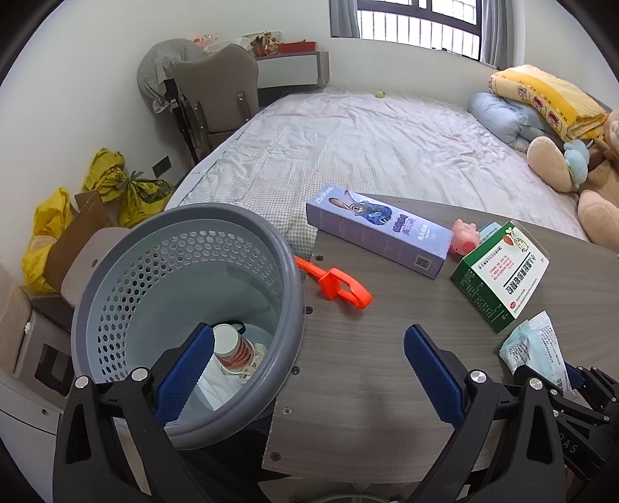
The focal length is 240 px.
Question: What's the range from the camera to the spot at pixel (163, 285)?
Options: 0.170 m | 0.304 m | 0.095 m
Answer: 0.304 m

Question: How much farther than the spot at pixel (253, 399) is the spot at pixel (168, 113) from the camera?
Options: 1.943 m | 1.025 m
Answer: 1.025 m

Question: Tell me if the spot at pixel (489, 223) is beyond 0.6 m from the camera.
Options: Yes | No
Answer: No

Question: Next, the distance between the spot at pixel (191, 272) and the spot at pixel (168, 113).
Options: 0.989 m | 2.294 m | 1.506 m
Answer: 1.506 m

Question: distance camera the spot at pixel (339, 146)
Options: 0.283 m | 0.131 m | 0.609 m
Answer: 0.609 m

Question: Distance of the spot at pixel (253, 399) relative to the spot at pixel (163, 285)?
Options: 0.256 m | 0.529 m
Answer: 0.256 m

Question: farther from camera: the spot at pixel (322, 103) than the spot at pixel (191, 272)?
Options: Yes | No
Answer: Yes

